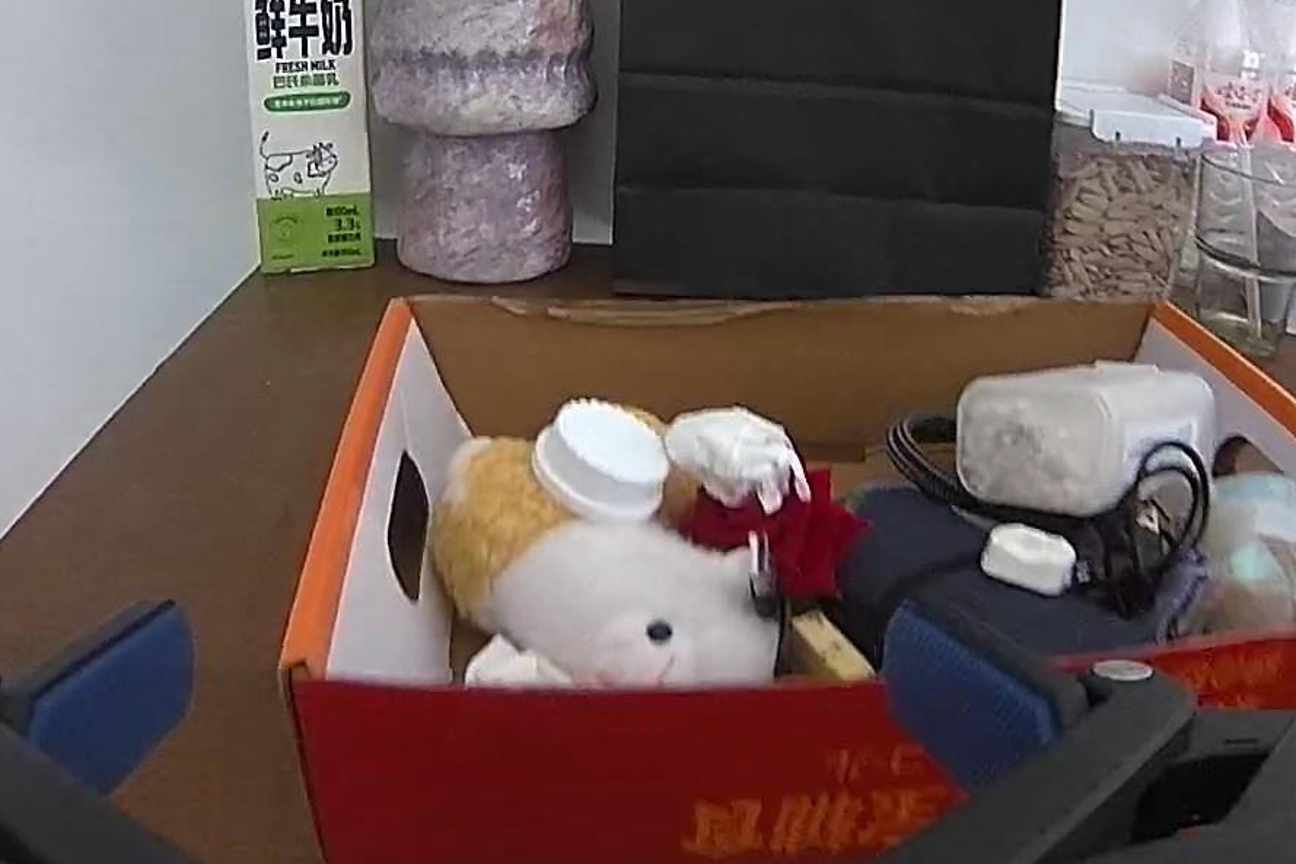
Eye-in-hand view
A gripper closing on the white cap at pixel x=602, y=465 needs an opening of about 4.0 cm.
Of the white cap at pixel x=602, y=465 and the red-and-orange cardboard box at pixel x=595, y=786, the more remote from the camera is the white cap.
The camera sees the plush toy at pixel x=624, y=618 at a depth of 28.3 cm.
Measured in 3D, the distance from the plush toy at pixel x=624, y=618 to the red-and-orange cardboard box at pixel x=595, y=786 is 6.3 cm.
